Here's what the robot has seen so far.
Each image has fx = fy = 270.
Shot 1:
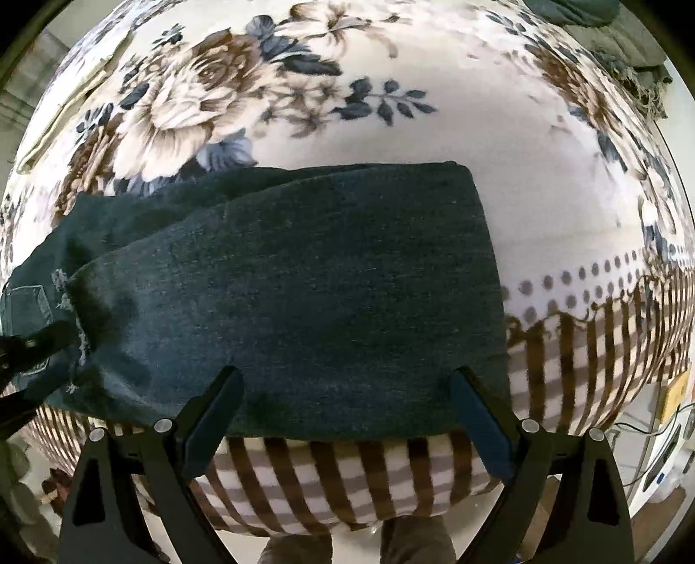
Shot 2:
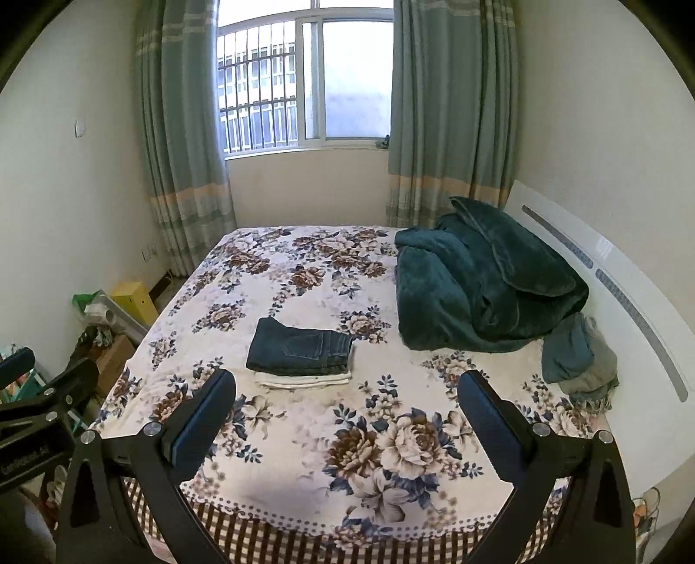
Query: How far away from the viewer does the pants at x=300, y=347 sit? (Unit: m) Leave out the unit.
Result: 0.769
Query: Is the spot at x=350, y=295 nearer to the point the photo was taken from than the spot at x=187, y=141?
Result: Yep.
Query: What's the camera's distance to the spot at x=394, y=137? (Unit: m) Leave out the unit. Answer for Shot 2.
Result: 1.417
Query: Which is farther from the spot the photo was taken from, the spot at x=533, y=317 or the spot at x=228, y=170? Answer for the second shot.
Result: spot at x=228, y=170
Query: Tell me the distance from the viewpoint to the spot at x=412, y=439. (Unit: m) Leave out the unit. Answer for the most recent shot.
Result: 0.608
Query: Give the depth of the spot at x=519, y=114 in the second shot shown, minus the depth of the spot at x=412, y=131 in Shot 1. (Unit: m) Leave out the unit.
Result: 1.031
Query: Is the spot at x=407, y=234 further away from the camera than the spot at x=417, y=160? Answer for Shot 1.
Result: Nope.
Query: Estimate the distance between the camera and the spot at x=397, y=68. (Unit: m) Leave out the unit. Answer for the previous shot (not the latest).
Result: 0.170
